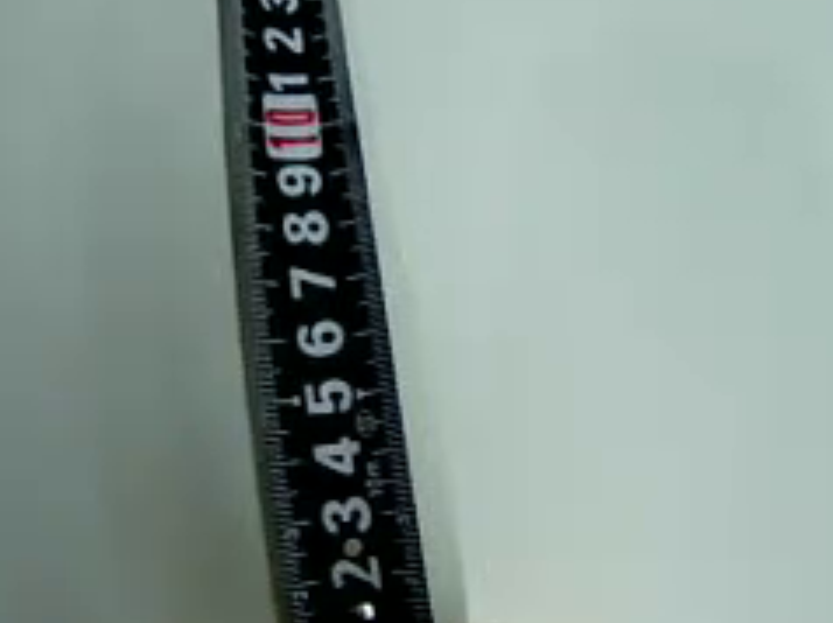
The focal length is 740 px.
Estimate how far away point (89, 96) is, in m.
0.15
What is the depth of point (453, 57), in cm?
15.1
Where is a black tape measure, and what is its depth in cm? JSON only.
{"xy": [316, 341], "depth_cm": 12.1}
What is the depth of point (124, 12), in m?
0.15
